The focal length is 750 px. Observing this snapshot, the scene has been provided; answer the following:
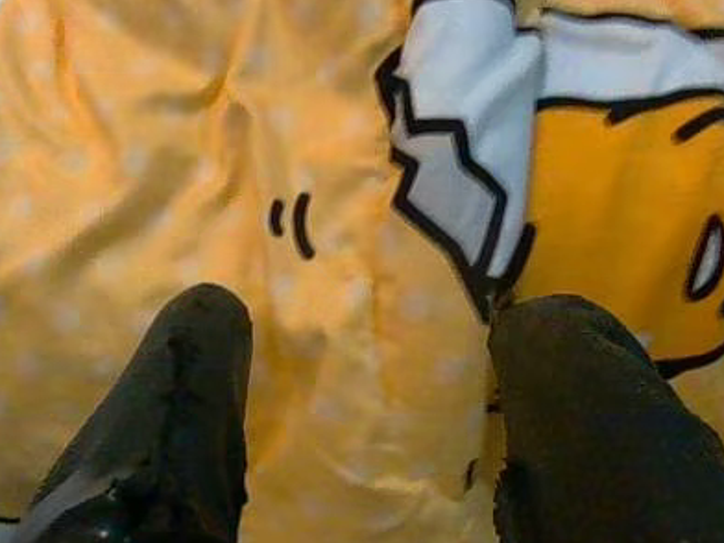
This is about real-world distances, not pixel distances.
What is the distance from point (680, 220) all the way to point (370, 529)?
16.1 centimetres

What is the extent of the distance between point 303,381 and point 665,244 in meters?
0.142

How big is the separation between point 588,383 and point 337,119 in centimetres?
21.3

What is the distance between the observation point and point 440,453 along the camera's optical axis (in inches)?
10.73

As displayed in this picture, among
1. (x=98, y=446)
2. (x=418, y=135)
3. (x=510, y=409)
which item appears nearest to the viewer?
(x=98, y=446)

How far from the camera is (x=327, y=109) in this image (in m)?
0.279

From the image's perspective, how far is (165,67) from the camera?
29.1cm

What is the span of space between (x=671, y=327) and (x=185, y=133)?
0.201 meters

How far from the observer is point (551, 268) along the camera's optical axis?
27.7 cm

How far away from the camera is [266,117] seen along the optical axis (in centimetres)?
28.5

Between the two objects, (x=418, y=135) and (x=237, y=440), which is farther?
(x=418, y=135)

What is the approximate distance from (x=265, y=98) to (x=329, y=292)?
0.265 ft

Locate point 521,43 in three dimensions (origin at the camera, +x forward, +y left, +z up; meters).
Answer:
(0.275, -0.058, 0.084)

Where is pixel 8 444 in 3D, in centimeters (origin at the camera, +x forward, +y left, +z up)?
(31.3, 15.3, -7.4)

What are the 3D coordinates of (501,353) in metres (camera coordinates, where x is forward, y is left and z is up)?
(0.101, -0.019, -0.011)

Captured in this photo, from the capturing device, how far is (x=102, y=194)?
0.283m

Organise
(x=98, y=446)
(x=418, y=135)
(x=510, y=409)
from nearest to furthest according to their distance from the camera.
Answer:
(x=98, y=446), (x=510, y=409), (x=418, y=135)

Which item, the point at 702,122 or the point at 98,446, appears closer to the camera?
the point at 98,446

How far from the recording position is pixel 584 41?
0.292 m

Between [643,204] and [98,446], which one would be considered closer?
[98,446]

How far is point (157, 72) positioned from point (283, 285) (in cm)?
10.1

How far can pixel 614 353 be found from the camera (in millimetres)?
83

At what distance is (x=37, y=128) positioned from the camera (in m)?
0.290
